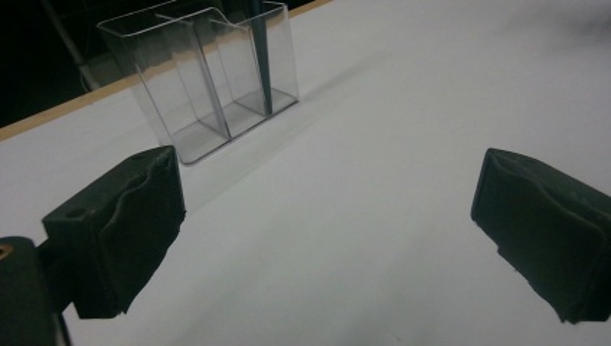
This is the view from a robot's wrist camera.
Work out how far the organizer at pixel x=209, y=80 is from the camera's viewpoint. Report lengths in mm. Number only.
228
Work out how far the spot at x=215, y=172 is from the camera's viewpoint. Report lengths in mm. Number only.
235
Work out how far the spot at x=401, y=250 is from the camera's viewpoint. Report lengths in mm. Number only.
166
